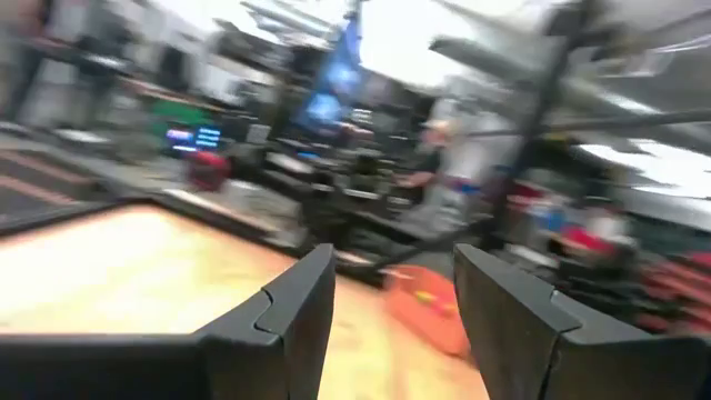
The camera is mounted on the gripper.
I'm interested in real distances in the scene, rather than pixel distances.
The estimated distance from the spot at column 223, row 108 to the spot at column 114, row 228 is 4.1 meters.
The estimated distance from the spot at column 196, row 293 to the spot at column 538, row 248 is 3.9 meters.
The estimated distance from the spot at column 537, row 69 to the spot at column 646, row 273 is 2.4 meters.
